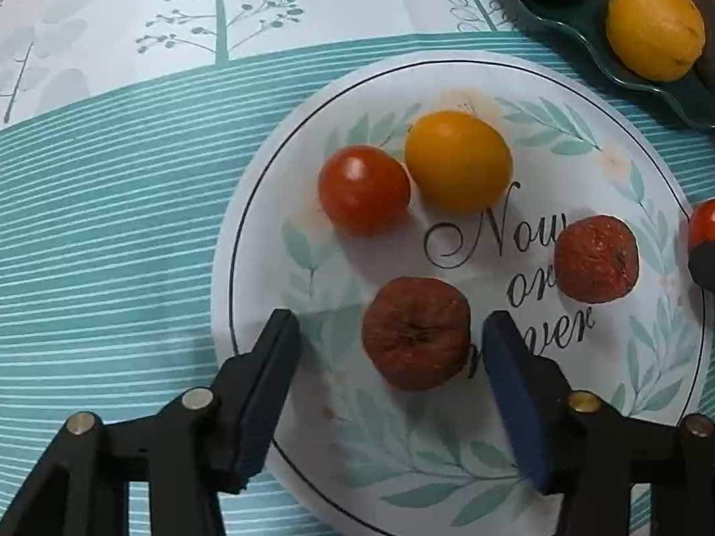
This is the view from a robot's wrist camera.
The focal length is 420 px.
How wide is the wrinkled brown fruit, for grasping purposes?
29 mm
Tell me the distance from the camera to the white plate.
106 mm
